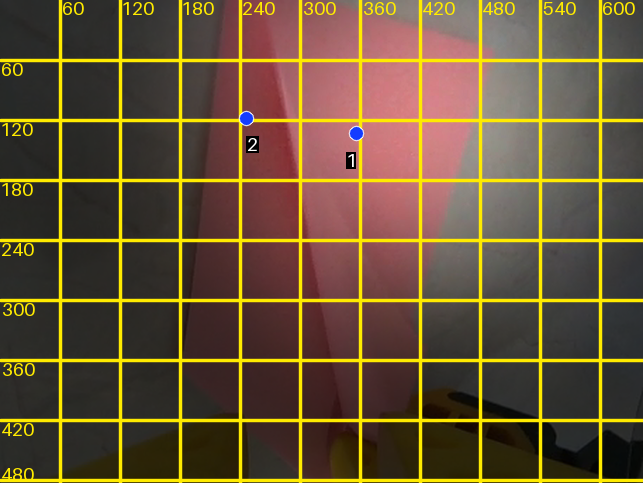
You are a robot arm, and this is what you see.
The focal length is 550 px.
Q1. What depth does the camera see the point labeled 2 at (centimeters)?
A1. 13.9

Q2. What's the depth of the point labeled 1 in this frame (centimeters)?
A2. 16.4

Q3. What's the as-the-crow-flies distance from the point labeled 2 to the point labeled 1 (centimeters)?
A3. 3.8

